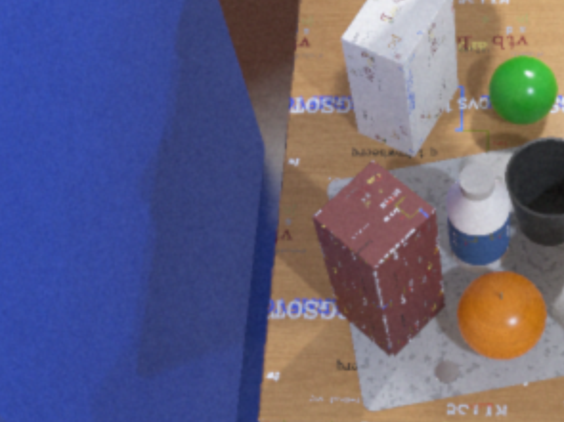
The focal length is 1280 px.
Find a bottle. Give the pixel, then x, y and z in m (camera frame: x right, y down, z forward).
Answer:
(478,220), at (0.169, 0.008, 1.089)

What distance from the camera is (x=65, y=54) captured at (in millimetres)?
1317

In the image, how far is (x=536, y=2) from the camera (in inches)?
51.39

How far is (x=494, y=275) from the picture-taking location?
1096 millimetres

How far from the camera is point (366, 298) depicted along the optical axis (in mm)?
1062

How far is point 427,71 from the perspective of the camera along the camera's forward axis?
3.828 feet

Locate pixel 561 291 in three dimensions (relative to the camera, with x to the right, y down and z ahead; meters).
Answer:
(0.254, 0.073, 1.150)

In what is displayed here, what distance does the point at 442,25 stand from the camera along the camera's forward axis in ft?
3.775

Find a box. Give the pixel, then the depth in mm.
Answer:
(402, 60), 1104 mm

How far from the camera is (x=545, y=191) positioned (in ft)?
3.917

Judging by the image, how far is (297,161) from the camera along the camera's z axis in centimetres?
125.9

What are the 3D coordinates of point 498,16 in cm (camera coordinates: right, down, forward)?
(22.3, -20.1, 130.5)
